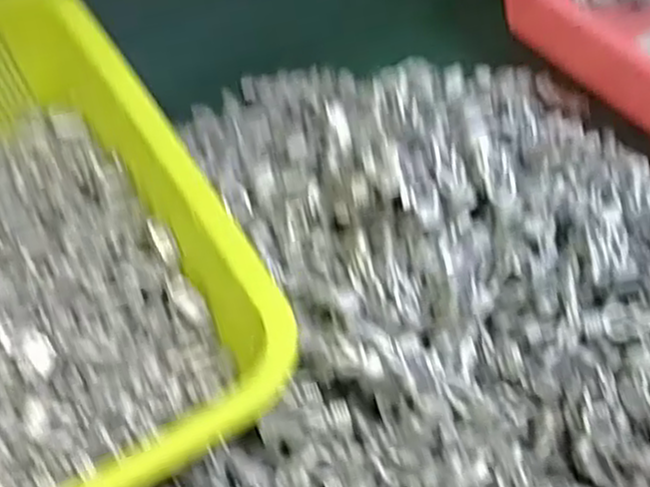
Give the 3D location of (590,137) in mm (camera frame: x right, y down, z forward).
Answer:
(176, -68, 541)

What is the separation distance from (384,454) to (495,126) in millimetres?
177

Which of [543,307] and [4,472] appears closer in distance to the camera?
[4,472]

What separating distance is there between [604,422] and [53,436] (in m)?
0.265

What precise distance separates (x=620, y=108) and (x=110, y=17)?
0.412 metres

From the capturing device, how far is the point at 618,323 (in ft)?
1.331

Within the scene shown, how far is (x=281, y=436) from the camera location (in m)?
0.382

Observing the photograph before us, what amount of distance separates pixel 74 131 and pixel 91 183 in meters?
0.036

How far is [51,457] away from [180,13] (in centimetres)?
45.8

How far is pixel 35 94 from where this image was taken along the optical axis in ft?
1.411

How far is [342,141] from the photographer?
412 millimetres

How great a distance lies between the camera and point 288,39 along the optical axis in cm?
67.5

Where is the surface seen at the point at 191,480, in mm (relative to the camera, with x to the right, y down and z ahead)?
(-69, 122, 390)

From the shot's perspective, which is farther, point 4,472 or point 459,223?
point 459,223

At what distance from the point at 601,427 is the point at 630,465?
2.9cm

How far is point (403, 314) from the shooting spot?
37.5cm

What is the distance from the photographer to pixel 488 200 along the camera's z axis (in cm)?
38.7

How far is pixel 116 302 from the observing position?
0.360 m

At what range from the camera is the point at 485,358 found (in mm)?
398

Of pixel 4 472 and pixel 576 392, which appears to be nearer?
pixel 4 472

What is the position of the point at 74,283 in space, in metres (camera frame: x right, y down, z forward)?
(-0.115, 0.020, 0.359)
